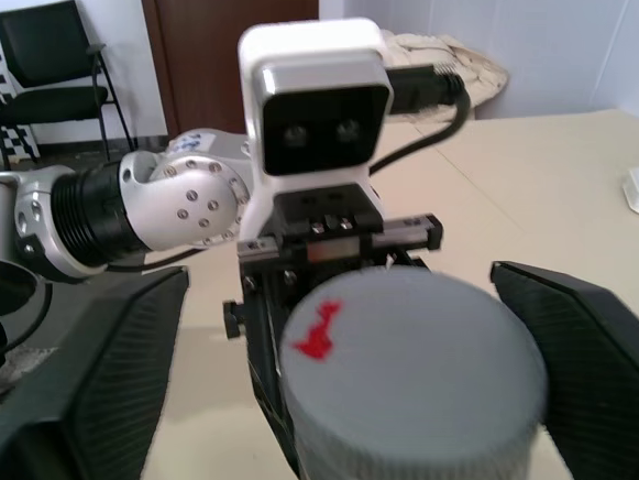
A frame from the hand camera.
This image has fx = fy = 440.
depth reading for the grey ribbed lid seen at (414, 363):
3.0 inches
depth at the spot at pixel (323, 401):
2.8 inches
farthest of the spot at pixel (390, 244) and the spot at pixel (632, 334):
the spot at pixel (390, 244)
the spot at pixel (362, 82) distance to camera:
4.9 inches
